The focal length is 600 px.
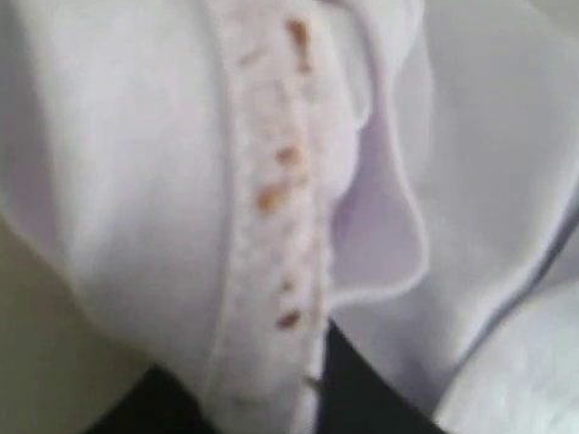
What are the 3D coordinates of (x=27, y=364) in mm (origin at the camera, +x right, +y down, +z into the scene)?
(-48, 27, 112)

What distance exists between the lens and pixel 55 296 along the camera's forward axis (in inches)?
4.37

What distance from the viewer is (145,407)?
0.08 meters

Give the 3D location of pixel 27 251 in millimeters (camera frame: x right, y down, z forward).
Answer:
(-46, 6, 106)

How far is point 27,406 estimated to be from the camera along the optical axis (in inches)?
4.52

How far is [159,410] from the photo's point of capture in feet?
0.25

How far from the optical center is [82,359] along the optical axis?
0.385ft

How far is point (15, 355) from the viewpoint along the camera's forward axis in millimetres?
111

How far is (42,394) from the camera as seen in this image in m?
0.12

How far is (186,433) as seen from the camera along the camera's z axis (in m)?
0.07

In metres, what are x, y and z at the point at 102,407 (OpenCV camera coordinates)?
(-0.037, 0.037, 0.122)

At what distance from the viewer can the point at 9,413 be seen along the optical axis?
0.11 meters
